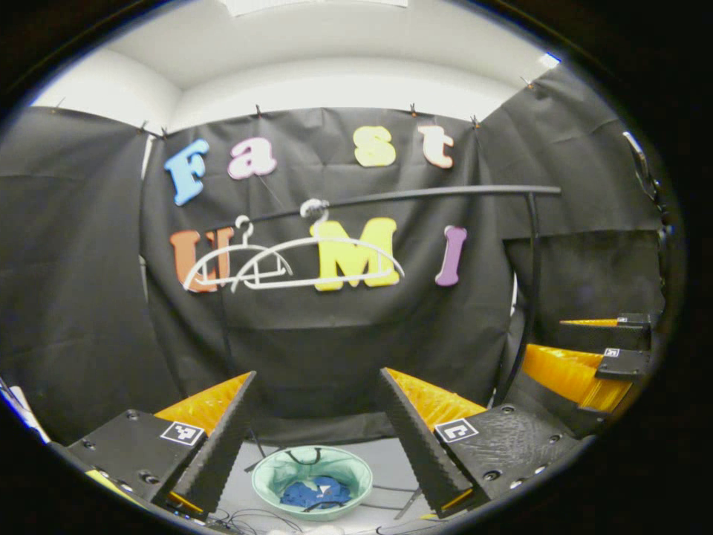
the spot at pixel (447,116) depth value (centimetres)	88.1
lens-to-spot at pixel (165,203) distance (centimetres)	78.3
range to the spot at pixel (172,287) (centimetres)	79.7
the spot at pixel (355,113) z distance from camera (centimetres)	91.0
